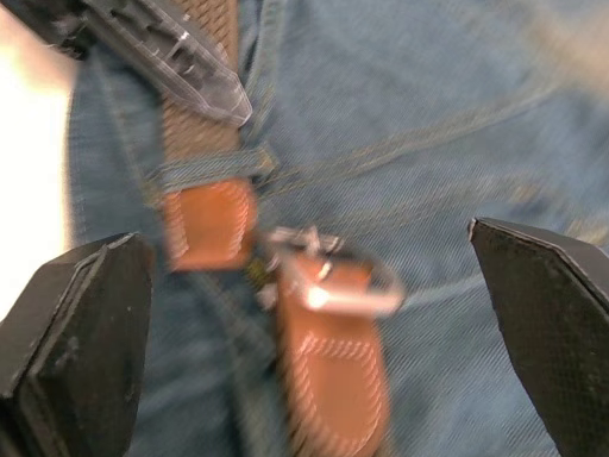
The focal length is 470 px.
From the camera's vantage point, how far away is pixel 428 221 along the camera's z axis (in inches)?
8.01

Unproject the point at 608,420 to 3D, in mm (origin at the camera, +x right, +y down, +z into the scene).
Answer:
(41, 26, 65)

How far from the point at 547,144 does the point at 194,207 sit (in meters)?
0.195

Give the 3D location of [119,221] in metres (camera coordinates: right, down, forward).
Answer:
(-0.069, -0.003, 0.169)

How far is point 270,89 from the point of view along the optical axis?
0.218m

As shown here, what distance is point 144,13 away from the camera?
161mm

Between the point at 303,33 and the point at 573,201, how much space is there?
6.23 inches

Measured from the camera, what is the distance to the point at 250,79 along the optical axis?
0.707 ft

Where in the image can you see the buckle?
(334, 281)

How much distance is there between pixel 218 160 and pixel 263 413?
0.303 ft

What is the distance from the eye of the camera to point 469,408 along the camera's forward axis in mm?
154

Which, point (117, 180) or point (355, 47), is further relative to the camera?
point (355, 47)

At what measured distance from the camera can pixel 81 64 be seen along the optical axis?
0.188m

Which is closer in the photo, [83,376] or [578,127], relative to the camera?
[83,376]

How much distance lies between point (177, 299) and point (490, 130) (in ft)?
0.606

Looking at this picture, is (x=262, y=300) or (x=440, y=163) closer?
(x=262, y=300)

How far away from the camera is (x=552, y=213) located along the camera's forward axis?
22.4 cm

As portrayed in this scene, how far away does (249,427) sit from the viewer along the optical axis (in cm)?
13.7
